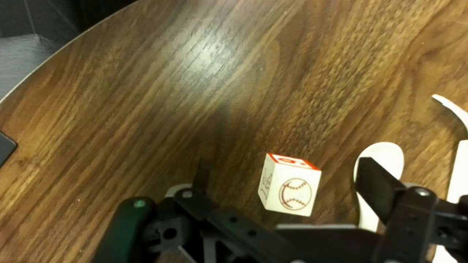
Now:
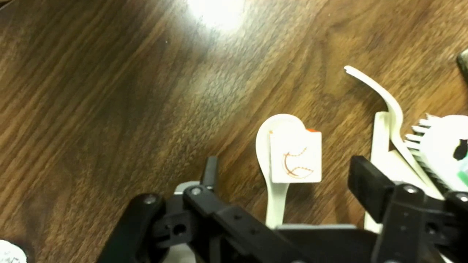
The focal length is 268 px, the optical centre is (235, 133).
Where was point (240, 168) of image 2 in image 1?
[327, 194]
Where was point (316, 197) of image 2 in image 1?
hidden
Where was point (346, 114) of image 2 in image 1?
[430, 141]
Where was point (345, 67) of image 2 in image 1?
[433, 95]
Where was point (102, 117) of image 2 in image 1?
[193, 146]
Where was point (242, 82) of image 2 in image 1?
[334, 110]
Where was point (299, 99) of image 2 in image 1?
[388, 126]
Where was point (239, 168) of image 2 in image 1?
[326, 194]
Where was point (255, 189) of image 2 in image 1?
[340, 214]
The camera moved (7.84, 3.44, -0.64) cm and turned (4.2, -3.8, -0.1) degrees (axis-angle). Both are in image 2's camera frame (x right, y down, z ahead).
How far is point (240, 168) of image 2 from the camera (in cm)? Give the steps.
In image 1: (327, 194)
Lens distortion: small
With the camera's turn undone = (327, 194) rotated by (-4.2, 3.8, 0.1) degrees = (349, 217)
Parallax in x = 349 - 240 = 109 px
Pixels from centre = 349 - 235 = 114 px
Depth = (focal length · move right - pixels from centre · move ahead) / parallax = (268 · 7.84 - 114 · (-0.64)) / 109 = (2101.12 - (-72.96)) / 109 = 2174.08 / 109 = 19.9 cm
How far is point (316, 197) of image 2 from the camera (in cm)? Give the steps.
In image 1: hidden, so can't triangulate
Depth ≈ 20.3 cm
